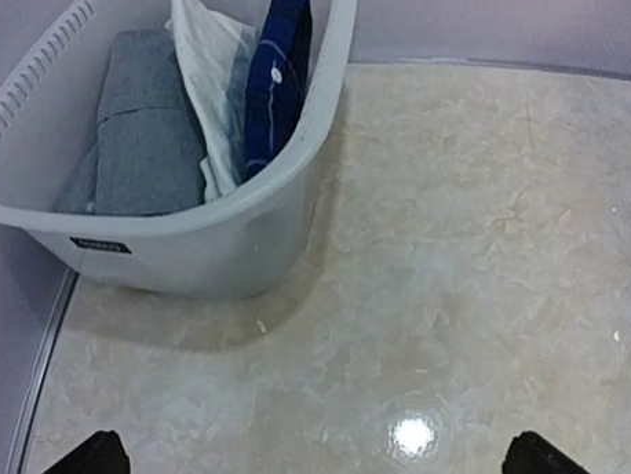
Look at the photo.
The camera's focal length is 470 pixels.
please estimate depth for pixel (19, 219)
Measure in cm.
Pixel (19, 219) sits about 25.0cm away.
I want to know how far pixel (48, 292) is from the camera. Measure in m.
Looks like 0.404m.
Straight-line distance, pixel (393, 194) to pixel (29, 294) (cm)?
I'd say 34.6cm.
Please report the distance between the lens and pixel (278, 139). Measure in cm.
Depth: 32.5cm.
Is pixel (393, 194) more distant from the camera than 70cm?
no
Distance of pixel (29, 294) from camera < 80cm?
yes
